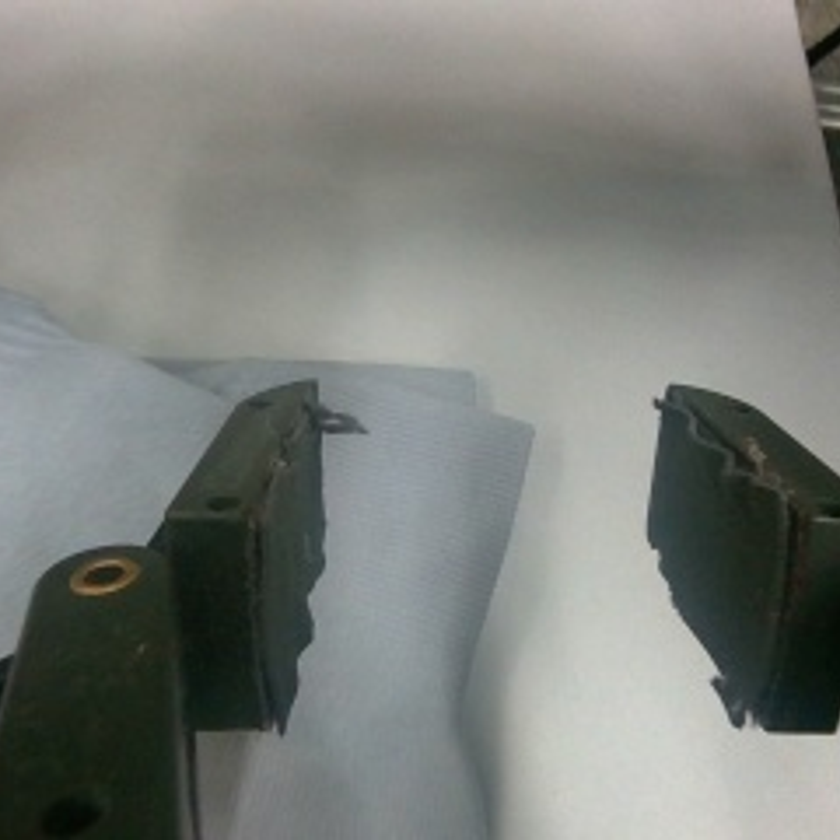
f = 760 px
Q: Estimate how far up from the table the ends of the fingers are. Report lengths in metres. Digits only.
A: 0.058
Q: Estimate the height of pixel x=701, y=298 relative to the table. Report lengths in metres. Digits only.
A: 0.000
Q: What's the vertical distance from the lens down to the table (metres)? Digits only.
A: 0.163
